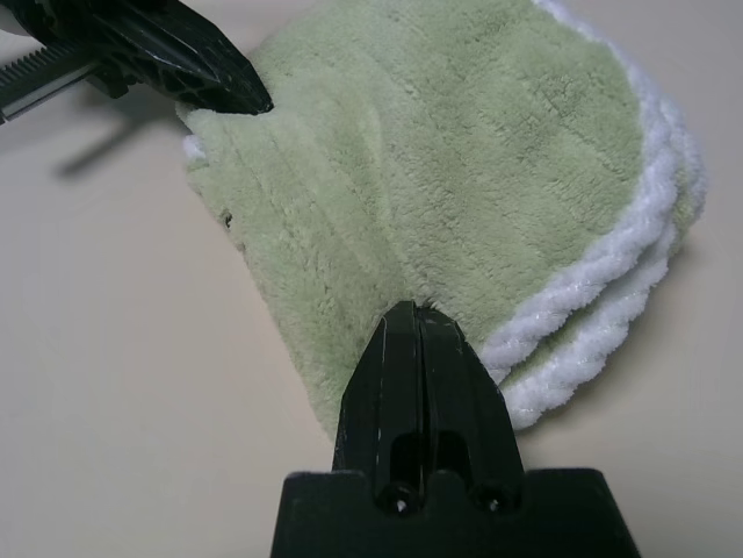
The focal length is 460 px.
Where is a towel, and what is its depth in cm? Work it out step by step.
Position in the image: (466, 157)
Opposite edges: (265, 302), (656, 88)
Apparent size = √((656 - 265)² + (302 - 88)²) = 446 px
Real size ≈ 12.6 cm
Distance = focal length · real size / apparent size = 460 · 12.6 / 446 = 13.0 cm
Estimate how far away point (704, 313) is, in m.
0.13
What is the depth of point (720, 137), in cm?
17.4
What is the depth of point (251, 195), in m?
0.15
